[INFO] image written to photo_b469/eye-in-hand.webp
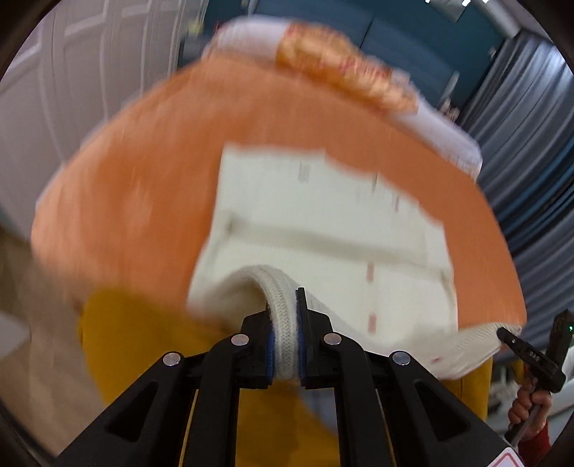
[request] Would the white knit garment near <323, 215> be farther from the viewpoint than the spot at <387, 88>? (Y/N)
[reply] N.
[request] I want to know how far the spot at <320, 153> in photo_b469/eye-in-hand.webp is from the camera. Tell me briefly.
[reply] Around 49.9 cm.
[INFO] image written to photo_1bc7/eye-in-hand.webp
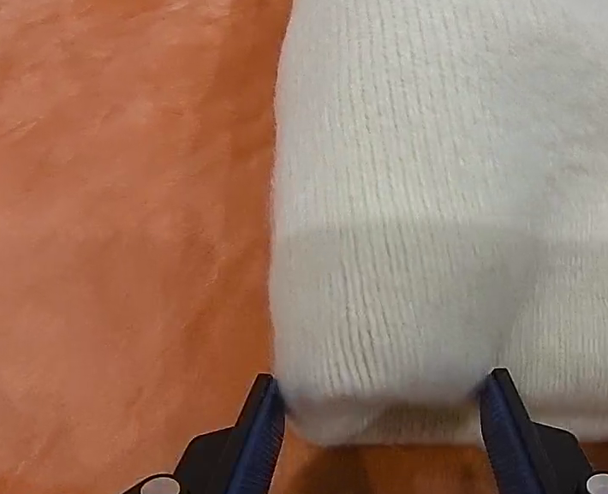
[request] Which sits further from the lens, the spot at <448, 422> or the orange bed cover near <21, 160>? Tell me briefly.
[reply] Looks like the orange bed cover near <21, 160>.
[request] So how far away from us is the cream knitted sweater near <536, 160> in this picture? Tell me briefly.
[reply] 11.4 cm, roughly.
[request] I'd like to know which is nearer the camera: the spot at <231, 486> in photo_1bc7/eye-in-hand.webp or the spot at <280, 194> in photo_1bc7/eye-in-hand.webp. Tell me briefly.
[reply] Looks like the spot at <231, 486> in photo_1bc7/eye-in-hand.webp.
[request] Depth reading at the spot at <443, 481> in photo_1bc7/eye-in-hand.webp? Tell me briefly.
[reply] Roughly 12.6 cm from the viewpoint.
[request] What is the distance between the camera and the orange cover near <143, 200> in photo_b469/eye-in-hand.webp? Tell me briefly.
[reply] About 28.6 cm.
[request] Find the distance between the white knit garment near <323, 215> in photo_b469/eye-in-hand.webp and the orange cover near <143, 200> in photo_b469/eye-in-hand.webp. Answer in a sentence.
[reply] I get 30.2 cm.
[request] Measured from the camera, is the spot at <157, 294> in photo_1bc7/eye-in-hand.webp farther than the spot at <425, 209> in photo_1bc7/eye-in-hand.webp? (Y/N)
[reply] Y.
